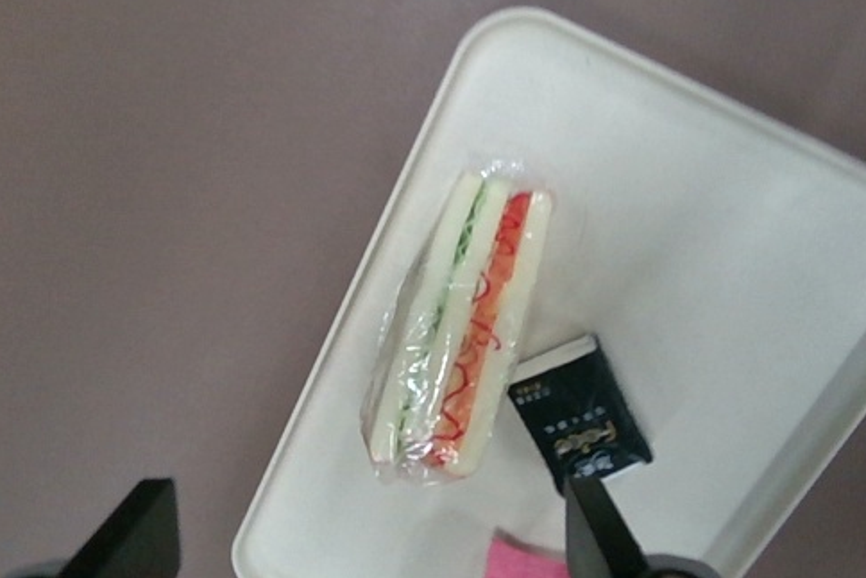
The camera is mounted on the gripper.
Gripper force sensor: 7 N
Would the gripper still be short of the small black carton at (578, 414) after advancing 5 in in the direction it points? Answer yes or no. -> yes
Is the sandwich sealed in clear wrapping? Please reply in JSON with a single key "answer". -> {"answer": "yes"}
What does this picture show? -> A wrapped sandwich and a small black packet with printing on it lie on a pale tray, with part of a pink item at the bottom edge.
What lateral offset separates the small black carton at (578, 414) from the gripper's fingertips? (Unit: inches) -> 3.4 in to the right
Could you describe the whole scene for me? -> A pale, round-cornered tray sits at an angle on a plain brownish-grey surface. On it are a plastic-wrapped sandwich with green and red fillings, a small black packet with light printing, and something pink that is partly out of view. Dark gripper fingers reach in from the bottom of the picture.
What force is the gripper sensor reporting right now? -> 7 N
